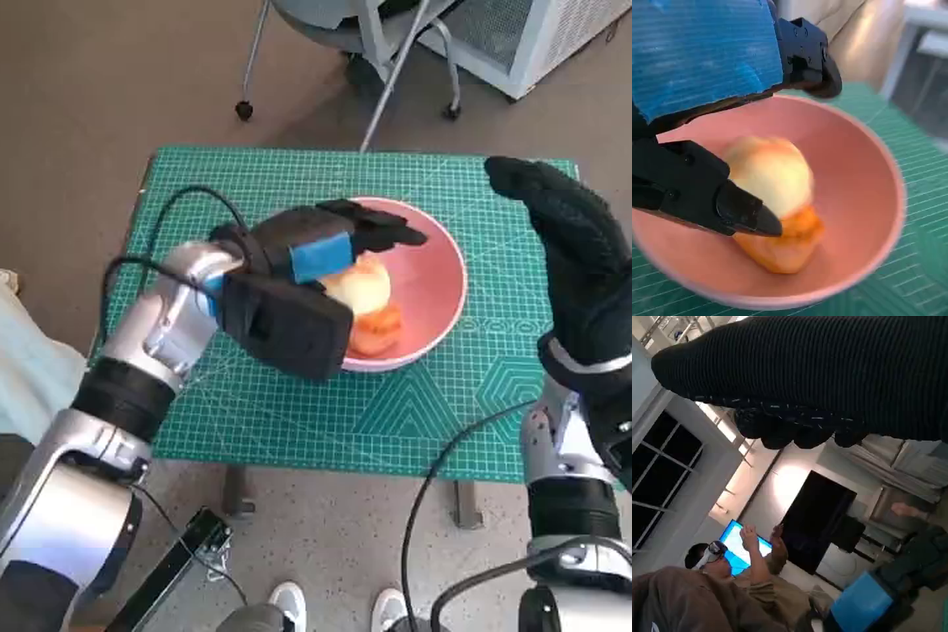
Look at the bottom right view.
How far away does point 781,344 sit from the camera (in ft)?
0.218

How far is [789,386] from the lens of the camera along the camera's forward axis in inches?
2.69

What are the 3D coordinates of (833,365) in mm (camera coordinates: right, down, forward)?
(10, -26, 64)

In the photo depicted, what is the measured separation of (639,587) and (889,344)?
71.8cm

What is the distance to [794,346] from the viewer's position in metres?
0.065

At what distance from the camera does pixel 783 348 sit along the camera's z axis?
0.217 ft

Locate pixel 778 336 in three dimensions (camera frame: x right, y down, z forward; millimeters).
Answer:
(-3, -35, 67)

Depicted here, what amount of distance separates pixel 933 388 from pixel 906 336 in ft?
0.042

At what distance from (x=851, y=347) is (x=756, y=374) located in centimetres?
2.5

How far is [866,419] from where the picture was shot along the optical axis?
67 mm

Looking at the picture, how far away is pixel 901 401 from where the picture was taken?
61 millimetres

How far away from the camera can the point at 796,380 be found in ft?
0.220

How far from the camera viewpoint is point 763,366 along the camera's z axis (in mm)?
69

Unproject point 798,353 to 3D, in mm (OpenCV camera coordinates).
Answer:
(2, -30, 65)

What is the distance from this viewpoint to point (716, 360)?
0.239ft

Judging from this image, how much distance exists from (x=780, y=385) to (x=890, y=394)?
27 mm
